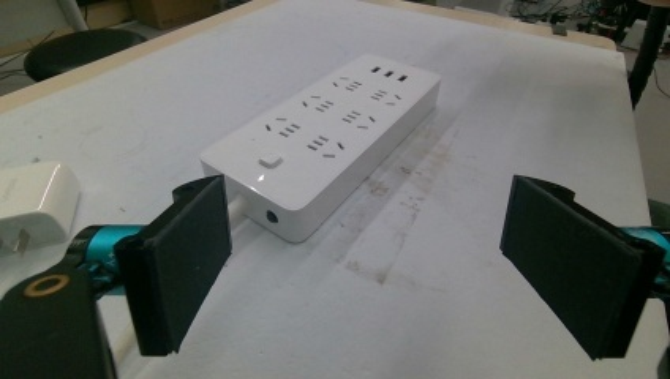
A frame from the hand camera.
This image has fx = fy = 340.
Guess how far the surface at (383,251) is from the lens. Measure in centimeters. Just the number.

20.8

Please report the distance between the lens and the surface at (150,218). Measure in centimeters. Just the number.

22.1

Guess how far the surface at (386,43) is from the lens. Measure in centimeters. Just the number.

45.0

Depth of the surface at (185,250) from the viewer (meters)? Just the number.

0.076

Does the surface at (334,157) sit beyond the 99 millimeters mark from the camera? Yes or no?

Yes

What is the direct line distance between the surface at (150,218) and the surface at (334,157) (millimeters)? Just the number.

126

